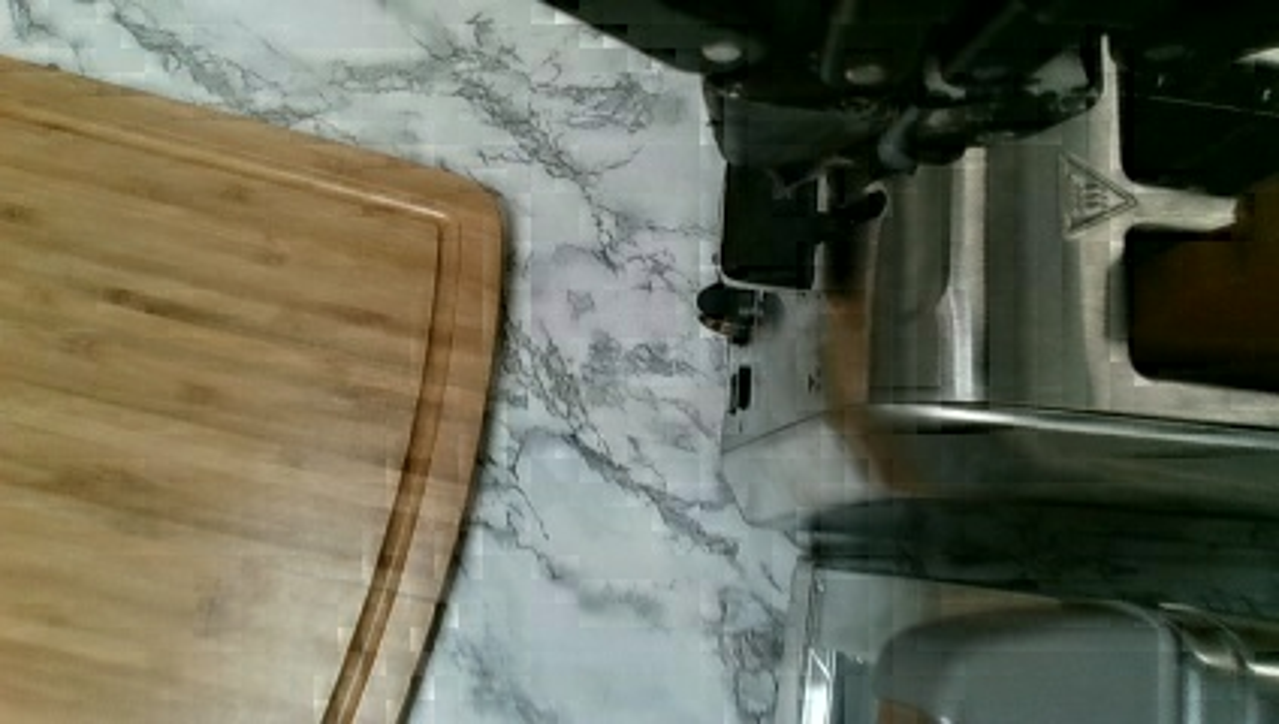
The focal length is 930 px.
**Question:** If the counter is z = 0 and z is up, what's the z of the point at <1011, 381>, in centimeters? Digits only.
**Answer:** 18.1

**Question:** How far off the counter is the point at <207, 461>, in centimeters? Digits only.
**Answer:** 1.9

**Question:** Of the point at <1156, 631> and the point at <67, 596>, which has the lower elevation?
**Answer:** point at <67, 596>

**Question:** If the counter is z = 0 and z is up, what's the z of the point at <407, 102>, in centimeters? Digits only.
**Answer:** 0.0

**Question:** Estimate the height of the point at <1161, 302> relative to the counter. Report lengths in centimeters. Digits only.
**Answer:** 18.8

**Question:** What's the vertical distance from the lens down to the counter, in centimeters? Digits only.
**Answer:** 39.1

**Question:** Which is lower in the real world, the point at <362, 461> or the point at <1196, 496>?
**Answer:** point at <362, 461>

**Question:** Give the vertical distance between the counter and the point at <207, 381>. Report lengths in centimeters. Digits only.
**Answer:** 1.9

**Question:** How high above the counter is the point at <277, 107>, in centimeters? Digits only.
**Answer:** 0.0

